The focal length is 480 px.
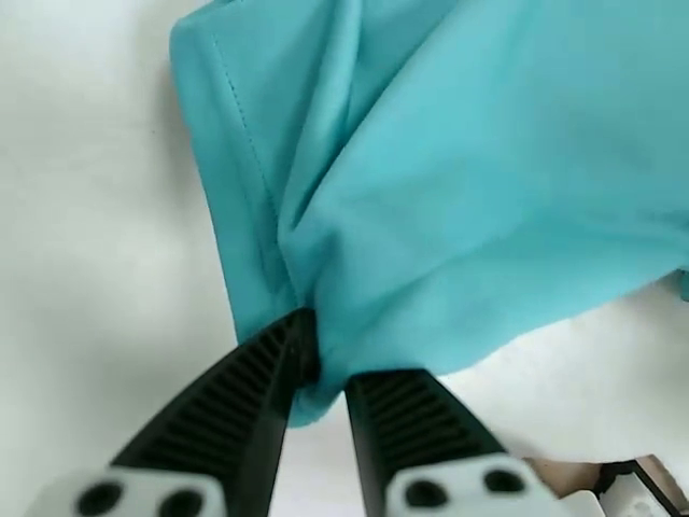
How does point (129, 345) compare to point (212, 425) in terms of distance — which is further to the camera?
point (129, 345)

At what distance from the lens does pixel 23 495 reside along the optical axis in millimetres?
282

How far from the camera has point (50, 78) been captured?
0.632 ft

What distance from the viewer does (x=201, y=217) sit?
21.2 cm

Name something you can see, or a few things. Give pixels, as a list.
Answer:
- teal shirt (484, 193)

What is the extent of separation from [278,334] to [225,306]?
0.376 ft

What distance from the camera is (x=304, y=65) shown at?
15.7cm

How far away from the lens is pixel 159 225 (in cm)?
21.5

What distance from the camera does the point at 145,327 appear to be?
23.5 centimetres

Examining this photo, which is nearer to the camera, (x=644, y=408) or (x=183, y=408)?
(x=183, y=408)

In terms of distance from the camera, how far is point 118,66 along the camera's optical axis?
190 millimetres

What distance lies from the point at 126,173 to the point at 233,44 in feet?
0.265

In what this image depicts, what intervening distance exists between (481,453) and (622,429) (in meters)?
0.209

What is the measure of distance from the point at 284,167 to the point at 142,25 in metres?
0.086

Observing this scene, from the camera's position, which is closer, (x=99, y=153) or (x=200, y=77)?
(x=200, y=77)

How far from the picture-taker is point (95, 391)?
251 mm

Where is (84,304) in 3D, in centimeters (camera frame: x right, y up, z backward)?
(-12.3, -2.2, -23.1)

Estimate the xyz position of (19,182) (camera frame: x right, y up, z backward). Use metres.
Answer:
(-0.139, 0.032, -0.209)
